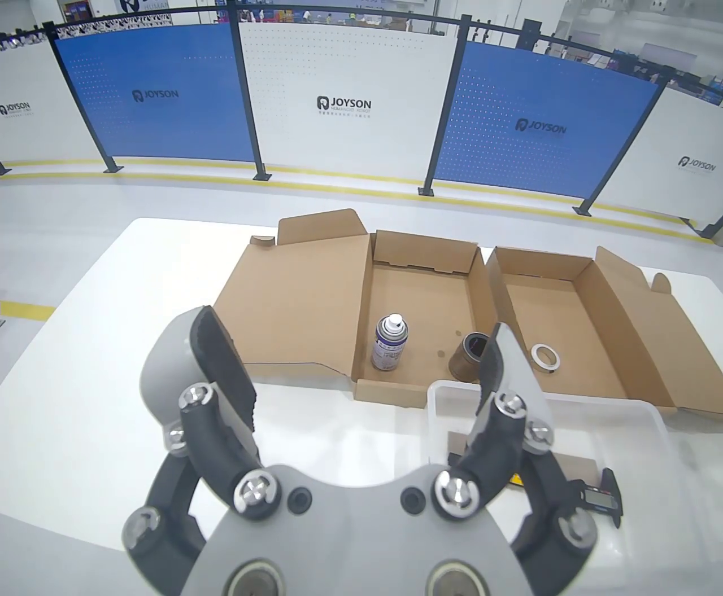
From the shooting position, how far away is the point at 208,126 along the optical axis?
7.016 feet

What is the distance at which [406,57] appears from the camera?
171.5 cm

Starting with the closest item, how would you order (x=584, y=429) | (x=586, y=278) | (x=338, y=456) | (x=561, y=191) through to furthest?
1. (x=338, y=456)
2. (x=584, y=429)
3. (x=586, y=278)
4. (x=561, y=191)

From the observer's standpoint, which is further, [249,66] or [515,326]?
[249,66]

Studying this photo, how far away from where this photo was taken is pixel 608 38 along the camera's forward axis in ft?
4.976

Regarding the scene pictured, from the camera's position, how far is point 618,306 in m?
0.462

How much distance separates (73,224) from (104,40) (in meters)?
1.340

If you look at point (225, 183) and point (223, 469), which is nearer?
point (223, 469)

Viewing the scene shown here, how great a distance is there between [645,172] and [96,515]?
139.67 inches

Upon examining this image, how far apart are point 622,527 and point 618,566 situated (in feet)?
0.159

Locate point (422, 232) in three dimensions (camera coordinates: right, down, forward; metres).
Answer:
(0.493, -0.572, 2.005)

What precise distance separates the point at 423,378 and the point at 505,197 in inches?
101.38

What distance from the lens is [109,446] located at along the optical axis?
1.102 ft

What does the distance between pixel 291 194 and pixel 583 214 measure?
8.524 ft

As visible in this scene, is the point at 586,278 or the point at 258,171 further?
the point at 258,171

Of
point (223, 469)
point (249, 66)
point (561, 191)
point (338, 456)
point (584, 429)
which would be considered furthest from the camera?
point (561, 191)

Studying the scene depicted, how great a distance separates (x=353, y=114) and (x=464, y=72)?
81.5 centimetres

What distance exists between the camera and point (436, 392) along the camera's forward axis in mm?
321

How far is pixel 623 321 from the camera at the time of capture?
44.7 cm

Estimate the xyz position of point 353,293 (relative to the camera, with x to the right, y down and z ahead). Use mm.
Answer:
(-5, -25, 441)

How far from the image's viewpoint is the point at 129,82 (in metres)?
1.876

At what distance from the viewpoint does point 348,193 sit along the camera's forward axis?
2.297 metres

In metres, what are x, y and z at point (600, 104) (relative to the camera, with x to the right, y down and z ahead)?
(1.751, -1.483, 1.756)
